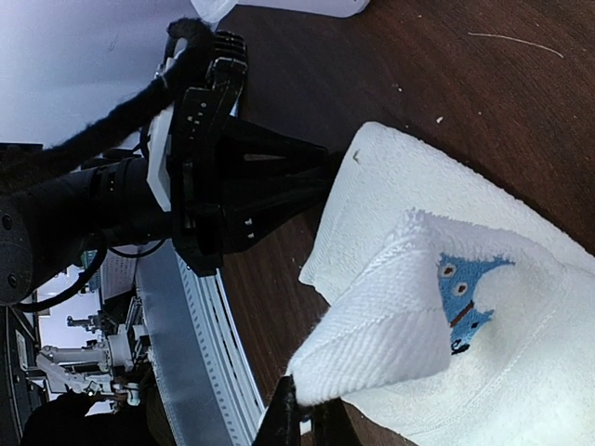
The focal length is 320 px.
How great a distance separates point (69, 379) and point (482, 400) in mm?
1121

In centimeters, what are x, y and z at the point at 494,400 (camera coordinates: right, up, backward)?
(9.6, -9.0, -11.9)

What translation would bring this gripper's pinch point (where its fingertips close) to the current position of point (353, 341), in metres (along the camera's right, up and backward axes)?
(0.011, 0.026, 0.021)

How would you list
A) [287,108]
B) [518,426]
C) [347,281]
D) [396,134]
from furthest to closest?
[287,108] > [347,281] > [396,134] > [518,426]

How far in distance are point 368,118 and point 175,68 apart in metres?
0.132

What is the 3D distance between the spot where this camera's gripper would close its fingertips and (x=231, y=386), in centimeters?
30.6

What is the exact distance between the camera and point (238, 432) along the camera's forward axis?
13.37 inches

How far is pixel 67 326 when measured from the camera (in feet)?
7.908

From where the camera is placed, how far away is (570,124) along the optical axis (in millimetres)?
102

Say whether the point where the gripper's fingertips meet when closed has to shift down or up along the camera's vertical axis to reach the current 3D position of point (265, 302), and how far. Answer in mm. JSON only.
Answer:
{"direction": "down", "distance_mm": 22}

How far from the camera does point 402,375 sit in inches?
2.52

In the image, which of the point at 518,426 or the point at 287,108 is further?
the point at 287,108

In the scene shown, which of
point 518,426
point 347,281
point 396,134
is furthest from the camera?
point 347,281

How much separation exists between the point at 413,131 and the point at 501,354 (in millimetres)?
129

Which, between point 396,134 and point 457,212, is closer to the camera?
point 457,212

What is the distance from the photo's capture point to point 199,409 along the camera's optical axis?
1.458 feet

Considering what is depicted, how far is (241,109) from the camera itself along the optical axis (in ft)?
1.064

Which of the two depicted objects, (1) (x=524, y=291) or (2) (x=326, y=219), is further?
(2) (x=326, y=219)

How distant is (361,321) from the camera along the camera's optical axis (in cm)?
7.3

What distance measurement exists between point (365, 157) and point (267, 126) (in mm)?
136

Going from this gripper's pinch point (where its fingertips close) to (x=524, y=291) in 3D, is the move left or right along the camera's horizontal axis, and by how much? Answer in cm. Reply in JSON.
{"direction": "right", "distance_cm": 9.6}

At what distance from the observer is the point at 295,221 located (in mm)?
253

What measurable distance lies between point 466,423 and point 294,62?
29.2 centimetres

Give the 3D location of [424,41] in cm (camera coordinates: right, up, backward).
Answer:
(7.3, 10.8, -15.9)

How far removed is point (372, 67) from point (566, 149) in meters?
0.132

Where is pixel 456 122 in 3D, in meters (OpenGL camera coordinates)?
(0.082, 0.053, -0.148)

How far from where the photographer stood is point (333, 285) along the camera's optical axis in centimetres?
20.8
